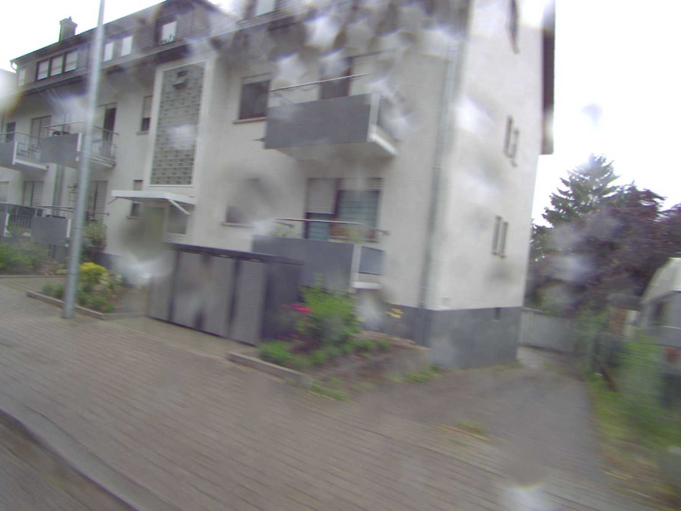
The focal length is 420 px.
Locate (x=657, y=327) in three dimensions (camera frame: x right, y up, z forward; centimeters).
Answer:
(617, -136, 841)

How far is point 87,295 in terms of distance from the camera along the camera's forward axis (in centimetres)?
876

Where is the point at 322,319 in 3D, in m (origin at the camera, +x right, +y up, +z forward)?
(-0.26, -0.89, 6.07)

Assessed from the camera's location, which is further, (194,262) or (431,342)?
(431,342)

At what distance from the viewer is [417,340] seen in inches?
334

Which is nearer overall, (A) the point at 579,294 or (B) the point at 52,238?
(B) the point at 52,238

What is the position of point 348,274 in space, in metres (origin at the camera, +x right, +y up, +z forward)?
(0.15, -0.36, 8.06)

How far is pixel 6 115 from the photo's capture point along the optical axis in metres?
20.0

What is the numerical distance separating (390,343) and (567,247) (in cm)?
1627

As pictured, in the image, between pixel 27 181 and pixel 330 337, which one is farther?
pixel 27 181

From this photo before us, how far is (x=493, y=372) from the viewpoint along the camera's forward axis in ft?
38.5

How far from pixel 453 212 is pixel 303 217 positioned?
3.63m

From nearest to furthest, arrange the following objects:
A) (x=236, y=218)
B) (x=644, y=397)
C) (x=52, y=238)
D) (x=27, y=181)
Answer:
1. (x=644, y=397)
2. (x=236, y=218)
3. (x=52, y=238)
4. (x=27, y=181)

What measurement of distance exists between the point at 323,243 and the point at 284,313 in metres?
4.02

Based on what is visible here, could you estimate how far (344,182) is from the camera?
9.89 m

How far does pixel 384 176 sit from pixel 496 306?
6.38 meters

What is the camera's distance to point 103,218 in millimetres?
15162

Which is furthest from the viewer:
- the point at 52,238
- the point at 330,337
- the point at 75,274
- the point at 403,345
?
the point at 52,238

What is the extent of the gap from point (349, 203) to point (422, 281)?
258 cm

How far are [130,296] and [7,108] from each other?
18.5 metres

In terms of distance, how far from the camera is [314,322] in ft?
20.4

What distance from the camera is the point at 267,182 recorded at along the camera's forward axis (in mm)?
11085

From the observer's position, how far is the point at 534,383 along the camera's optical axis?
35.1 ft
